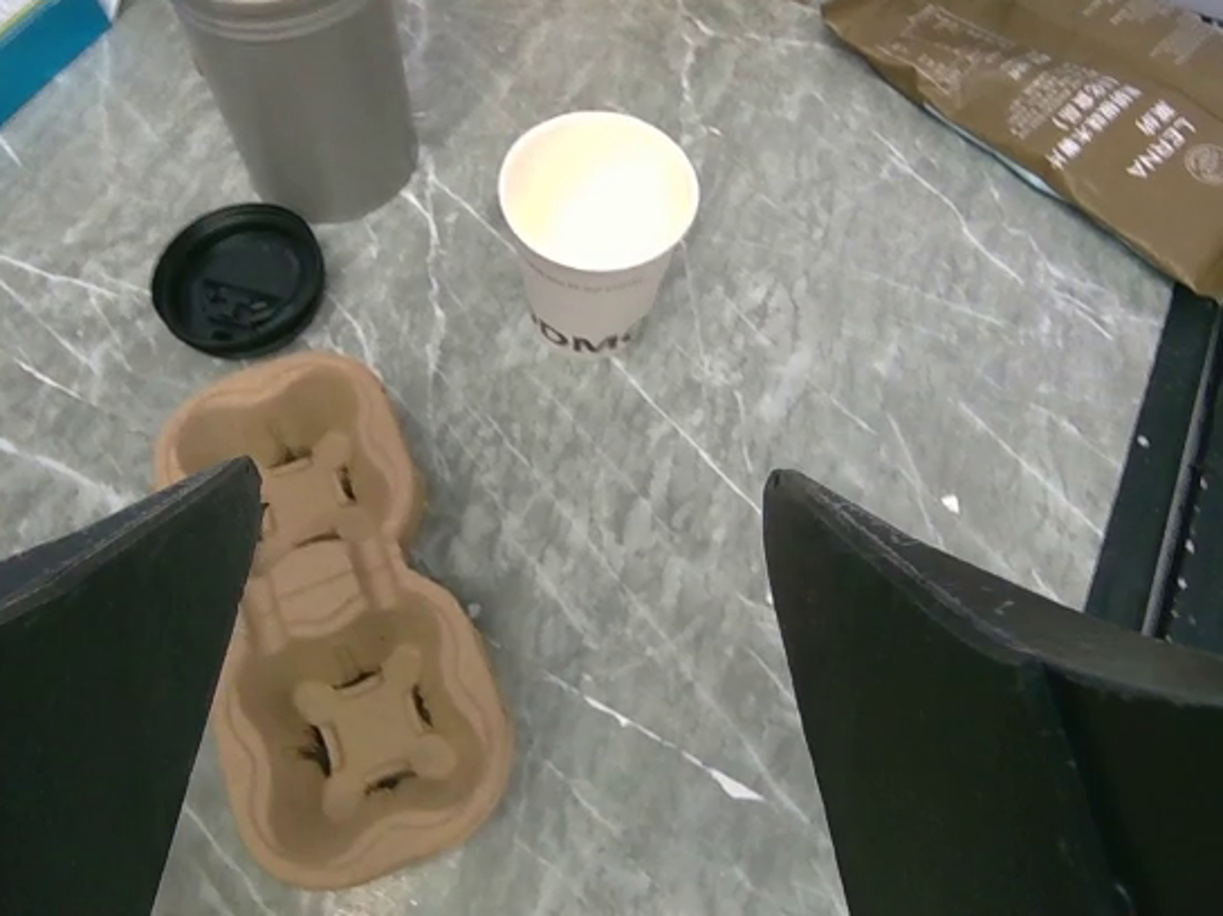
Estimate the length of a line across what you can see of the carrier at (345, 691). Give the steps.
Actual size ~ 21.4 cm
Endpoints: (236, 374), (406, 866)
Size in the image = sqrt((406 - 236)**2 + (866 - 374)**2) = 521 px
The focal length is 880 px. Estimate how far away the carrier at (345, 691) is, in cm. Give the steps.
Depth = focal length * actual size / size in the image = 880 * 21.4 / 521 = 36.1 cm
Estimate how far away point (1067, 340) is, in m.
0.484
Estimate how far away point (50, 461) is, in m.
0.450
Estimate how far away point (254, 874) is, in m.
0.366
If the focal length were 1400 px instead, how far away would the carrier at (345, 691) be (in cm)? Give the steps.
Depth = focal length * actual size / size in the image = 1400 * 21.4 / 521 = 57.5 cm
